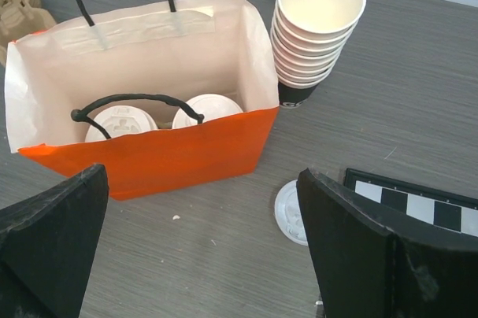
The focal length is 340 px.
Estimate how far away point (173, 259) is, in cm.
48.2
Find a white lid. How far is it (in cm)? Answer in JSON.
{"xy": [287, 211], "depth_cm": 48.7}
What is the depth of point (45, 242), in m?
0.093
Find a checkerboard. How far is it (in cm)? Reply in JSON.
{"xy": [468, 216], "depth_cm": 46.1}
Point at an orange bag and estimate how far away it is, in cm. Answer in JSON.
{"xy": [192, 52], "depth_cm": 37.5}
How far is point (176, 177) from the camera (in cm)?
43.6
